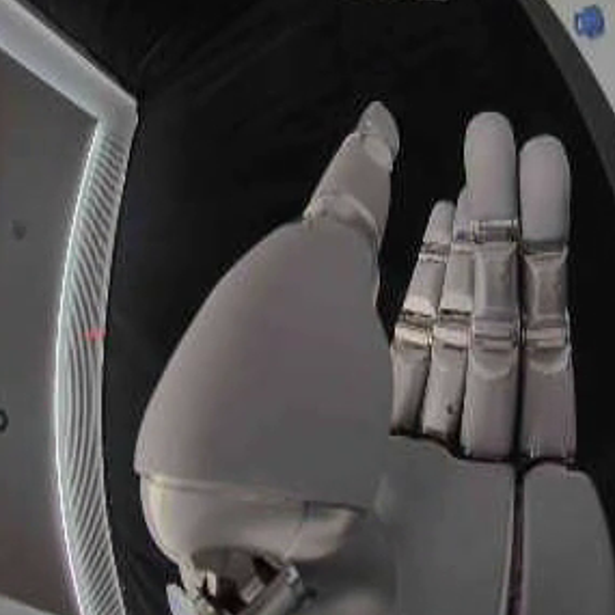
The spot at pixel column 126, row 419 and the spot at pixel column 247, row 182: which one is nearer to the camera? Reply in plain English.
The spot at pixel column 247, row 182 is the nearer one.
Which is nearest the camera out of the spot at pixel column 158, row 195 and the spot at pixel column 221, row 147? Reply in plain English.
The spot at pixel column 221, row 147 is closer.
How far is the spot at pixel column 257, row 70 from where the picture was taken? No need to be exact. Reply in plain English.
Looks like 82 cm.
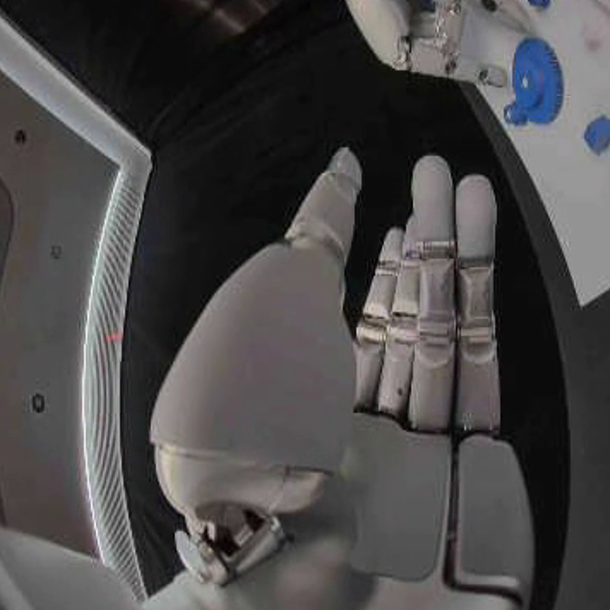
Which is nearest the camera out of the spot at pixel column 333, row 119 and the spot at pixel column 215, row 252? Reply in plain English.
The spot at pixel column 333, row 119 is closer.
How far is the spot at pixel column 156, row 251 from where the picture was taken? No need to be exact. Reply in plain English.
Looks like 99 cm.
